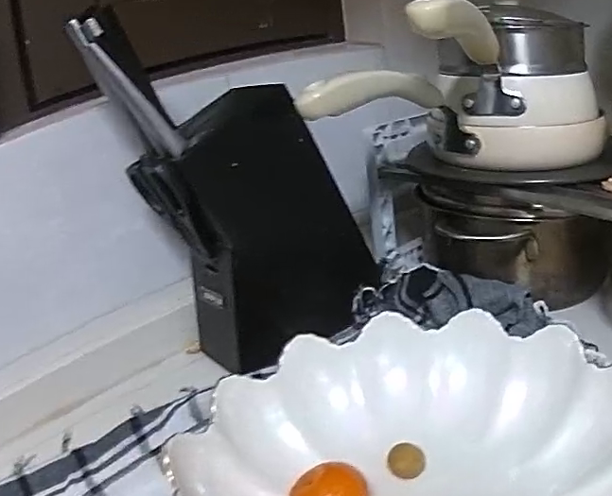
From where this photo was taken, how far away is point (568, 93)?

46.6 cm

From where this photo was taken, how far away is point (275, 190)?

46.2 cm

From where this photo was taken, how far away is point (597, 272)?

51.0 cm

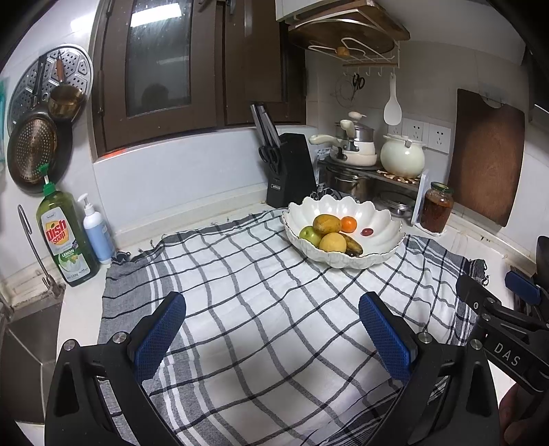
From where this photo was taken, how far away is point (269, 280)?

38.8 cm

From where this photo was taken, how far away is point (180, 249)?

47.9 cm

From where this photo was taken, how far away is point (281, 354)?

25.7 cm

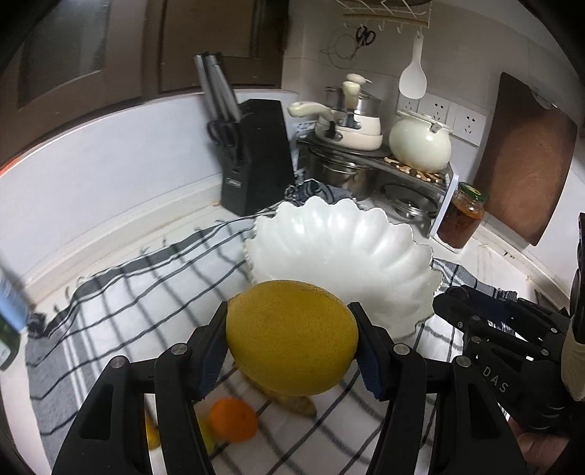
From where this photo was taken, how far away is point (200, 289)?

30.7 cm

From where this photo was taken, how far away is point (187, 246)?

36.6 cm

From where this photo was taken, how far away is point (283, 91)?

51.3 cm

